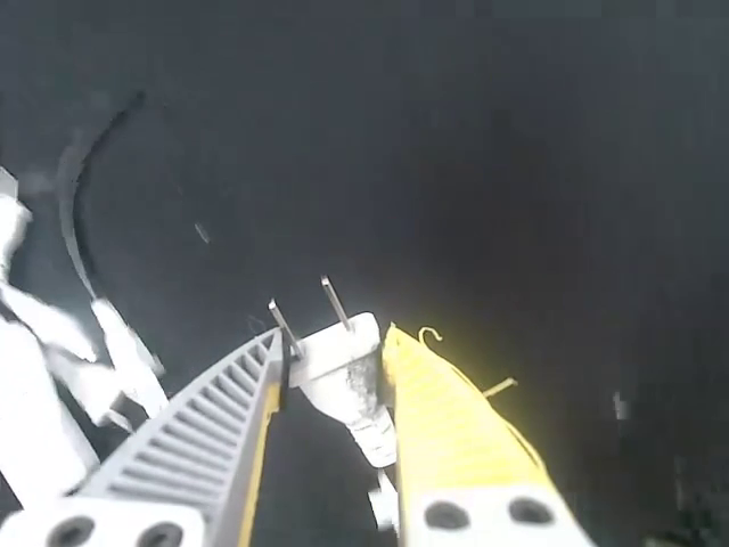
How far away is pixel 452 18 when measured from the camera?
0.28 metres

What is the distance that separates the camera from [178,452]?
0.282ft

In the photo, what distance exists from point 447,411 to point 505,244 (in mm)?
195

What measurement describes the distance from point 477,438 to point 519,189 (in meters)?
0.21

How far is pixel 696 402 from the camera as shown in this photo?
295 mm

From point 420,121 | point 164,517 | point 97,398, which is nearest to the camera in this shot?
point 164,517

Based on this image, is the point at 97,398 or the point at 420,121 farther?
the point at 420,121

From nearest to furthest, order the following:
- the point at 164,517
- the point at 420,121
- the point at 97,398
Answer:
the point at 164,517 → the point at 97,398 → the point at 420,121

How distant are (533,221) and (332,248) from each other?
11.1cm

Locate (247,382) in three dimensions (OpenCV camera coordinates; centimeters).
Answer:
(-2.1, 2.4, 10.6)

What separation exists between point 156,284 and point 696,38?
33.2 cm

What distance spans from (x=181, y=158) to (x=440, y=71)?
0.467 ft

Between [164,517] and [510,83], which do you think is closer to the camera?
[164,517]

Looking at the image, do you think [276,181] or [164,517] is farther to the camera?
[276,181]

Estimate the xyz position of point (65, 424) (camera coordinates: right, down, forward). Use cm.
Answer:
(-12.9, 7.2, 23.4)

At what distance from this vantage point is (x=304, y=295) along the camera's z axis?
10.35 inches

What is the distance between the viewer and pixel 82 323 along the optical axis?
24.6cm

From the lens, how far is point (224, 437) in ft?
0.29

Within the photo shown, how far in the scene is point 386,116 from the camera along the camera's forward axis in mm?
272

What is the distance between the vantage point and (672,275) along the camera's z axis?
29.4 centimetres

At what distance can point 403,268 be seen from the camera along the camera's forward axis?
271 millimetres

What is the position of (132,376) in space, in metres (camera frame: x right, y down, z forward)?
(-0.103, 0.052, 0.246)

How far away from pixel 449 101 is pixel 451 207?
0.06 m
